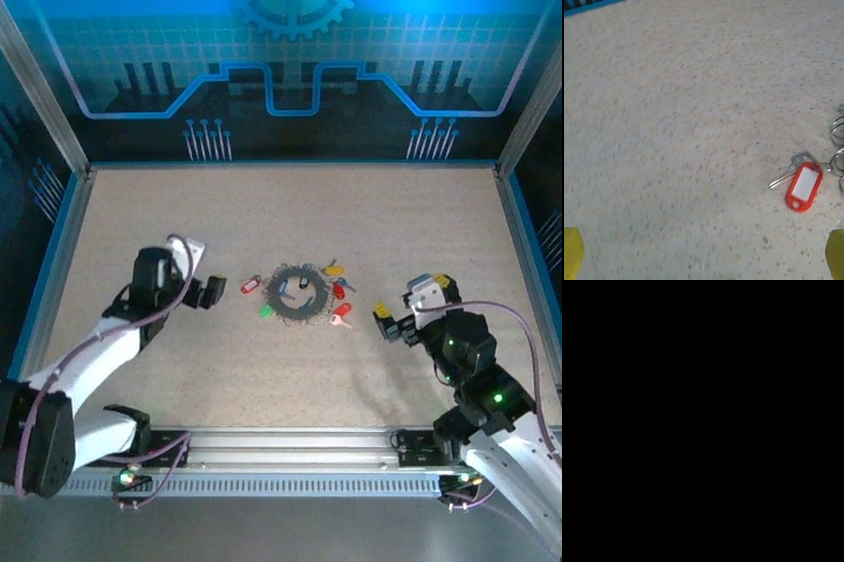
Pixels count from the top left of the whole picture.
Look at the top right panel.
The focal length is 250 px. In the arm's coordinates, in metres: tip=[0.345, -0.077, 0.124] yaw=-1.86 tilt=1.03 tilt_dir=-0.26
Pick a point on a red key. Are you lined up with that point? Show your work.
Red key: at (803, 185)
Where the gripper would land if it went straight down: (710, 273)
Gap right in the picture ≈ 0.084 m
Gap up in the picture ≈ 0.071 m
Picture right, in the arm's axes = (cos(yaw), sin(yaw)) = (cos(-1.86), sin(-1.86)) = (-0.285, -0.958)
Picture up, in the arm's axes = (-sin(yaw), cos(yaw)) = (0.958, -0.285)
Move = gap right * picture right + gap up * picture up = 0.084 * (-0.285, -0.958) + 0.071 * (0.958, -0.285) = (0.044, -0.101) m
New position = tip + move = (0.345, -0.077) + (0.044, -0.101) = (0.389, -0.178) m
Distance to move = sqrt(0.044^2 + (-0.101)^2) = 0.110 m
Lined up (within 0.02 m)? 0.110 >= 0.02, so no
